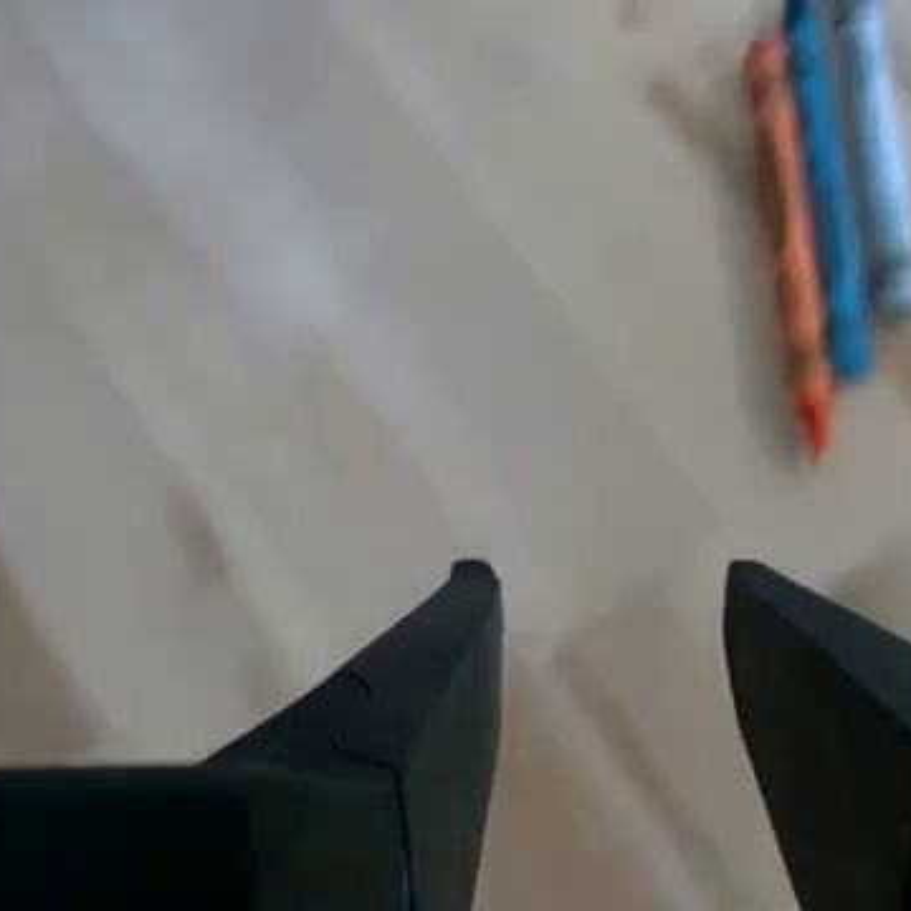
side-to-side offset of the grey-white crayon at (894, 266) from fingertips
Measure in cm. I'd say 6.0cm right.
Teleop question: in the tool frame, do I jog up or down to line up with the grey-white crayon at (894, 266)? It's up in the gripper's frame.
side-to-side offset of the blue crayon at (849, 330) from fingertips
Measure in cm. I'd say 5.1cm right.
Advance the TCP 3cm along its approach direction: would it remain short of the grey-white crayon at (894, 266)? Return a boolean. True
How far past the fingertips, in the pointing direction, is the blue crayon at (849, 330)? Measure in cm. That'd be 6.9cm.
